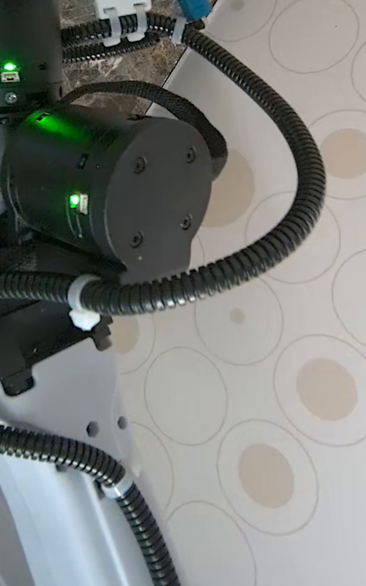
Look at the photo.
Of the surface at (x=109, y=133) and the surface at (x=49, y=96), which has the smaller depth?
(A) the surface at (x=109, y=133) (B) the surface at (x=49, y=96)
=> (A) the surface at (x=109, y=133)
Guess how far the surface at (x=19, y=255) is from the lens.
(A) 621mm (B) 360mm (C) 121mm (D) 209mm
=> (D) 209mm
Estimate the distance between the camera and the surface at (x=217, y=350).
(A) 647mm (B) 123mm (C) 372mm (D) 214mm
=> (A) 647mm
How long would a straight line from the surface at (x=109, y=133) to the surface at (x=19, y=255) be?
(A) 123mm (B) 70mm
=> (B) 70mm
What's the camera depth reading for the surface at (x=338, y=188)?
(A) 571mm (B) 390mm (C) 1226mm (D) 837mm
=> (A) 571mm
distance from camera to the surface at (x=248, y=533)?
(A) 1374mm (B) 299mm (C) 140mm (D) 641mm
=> (D) 641mm
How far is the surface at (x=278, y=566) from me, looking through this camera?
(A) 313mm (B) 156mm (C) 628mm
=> (C) 628mm
